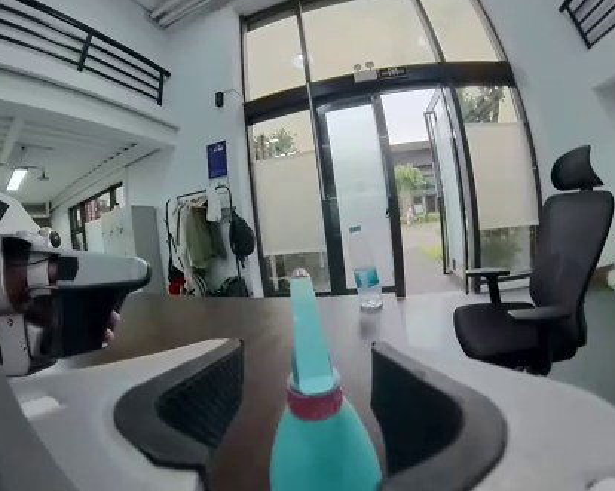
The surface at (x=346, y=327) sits 50 centimetres from the camera.
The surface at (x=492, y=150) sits 198 centimetres from the camera.
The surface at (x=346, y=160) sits 246 centimetres from the camera.
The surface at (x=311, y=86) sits 235 centimetres from the camera.
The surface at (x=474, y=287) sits 218 centimetres from the camera.
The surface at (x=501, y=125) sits 190 centimetres from the camera.
